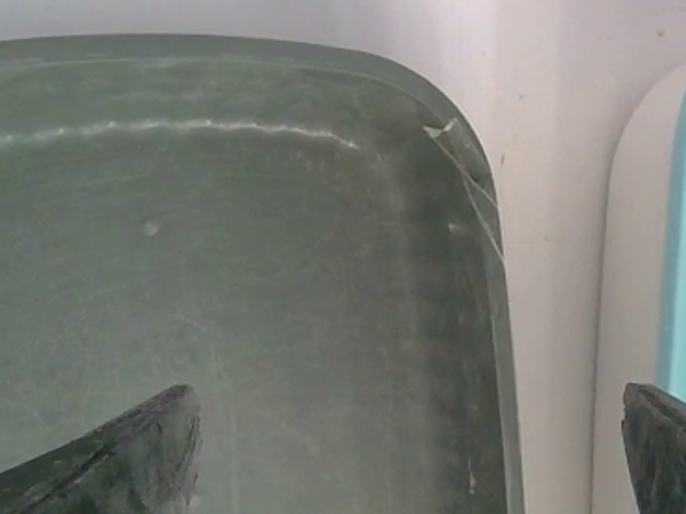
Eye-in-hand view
(1) Say the depth of point (487, 347). Answer in cm. Answer in a sentence.
Solution: In this image, the depth of point (487, 347) is roughly 28.3 cm.
(2) What distance separates point (343, 409) from the camera? Answer in cm. Answer in a sentence.
Solution: Along the camera's viewing axis, point (343, 409) is 32.8 cm out.
(3) 20 cm — is point (52, 411) closer than that to the camera?
Solution: nope
(4) Please report the distance between the lens and point (526, 341). Answer in cm. Answer in a sentence.
Solution: The picture puts point (526, 341) at a depth of 35.1 cm.
(5) Point (340, 400) further away than point (493, 225)?
Solution: yep
(6) How far is point (526, 341) away from point (52, 411)? Answer in cm. Answer in a sentence.
Solution: The distance from point (526, 341) to point (52, 411) is 21.6 cm.
(7) Does point (655, 153) sit beyond the 10 cm mark from the camera?
Solution: yep
(8) Please determine how far apart point (343, 409) and point (340, 400) are. Answer in cm. Answer in a sentence.
Solution: The real-world distance between point (343, 409) and point (340, 400) is approximately 0.5 cm.
